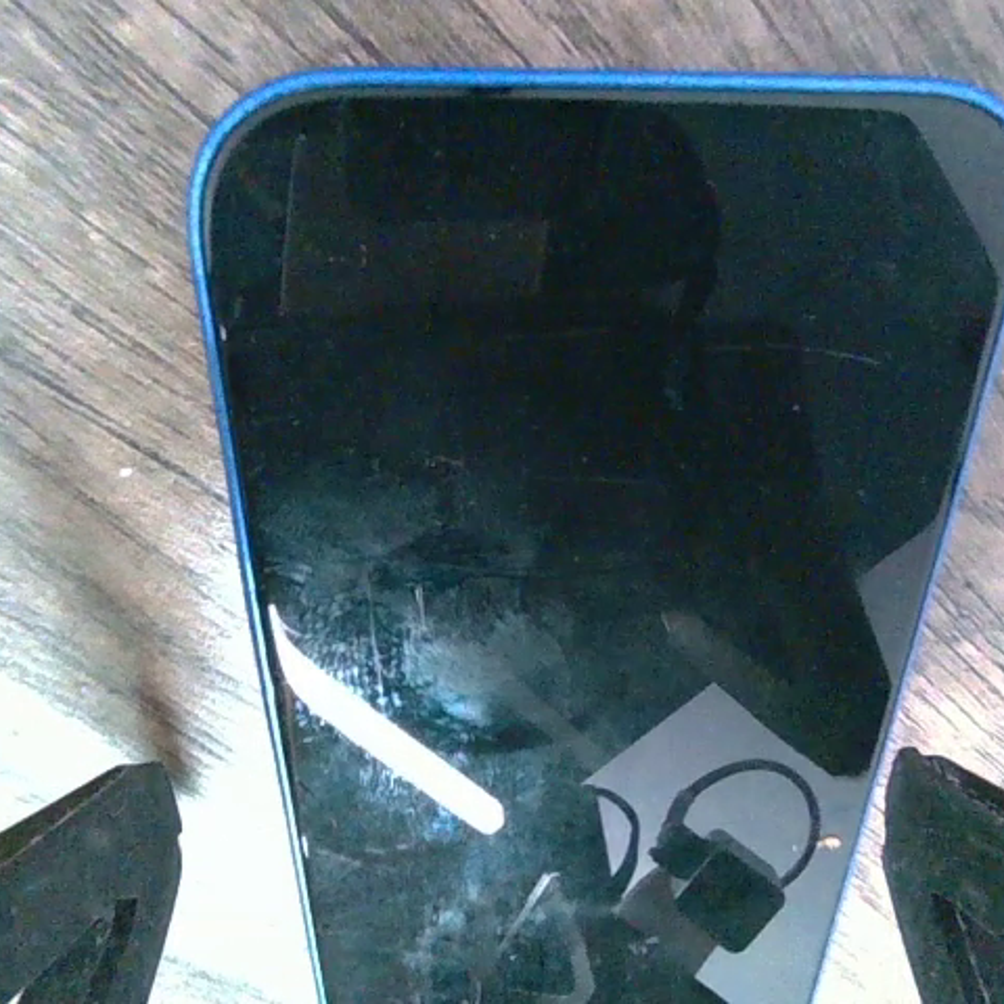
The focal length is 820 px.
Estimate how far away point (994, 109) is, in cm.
6.5
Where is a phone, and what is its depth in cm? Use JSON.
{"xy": [603, 367], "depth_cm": 7.2}
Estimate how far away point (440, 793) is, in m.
0.093
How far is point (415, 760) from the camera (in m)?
0.090
